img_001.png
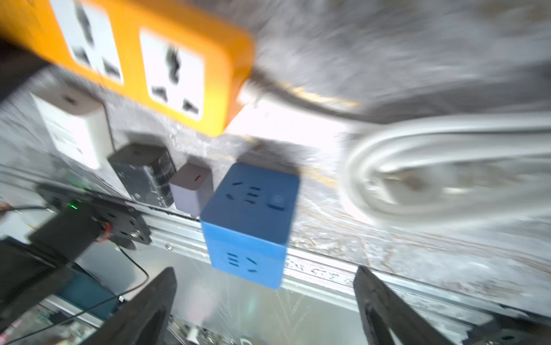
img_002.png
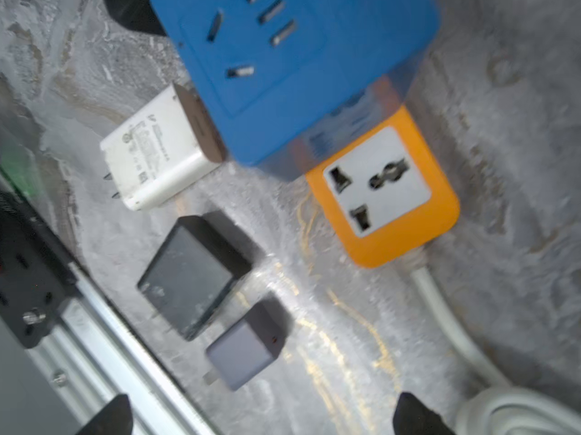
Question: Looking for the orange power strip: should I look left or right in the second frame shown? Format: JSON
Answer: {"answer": "right"}

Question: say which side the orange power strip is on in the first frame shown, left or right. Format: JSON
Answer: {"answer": "left"}

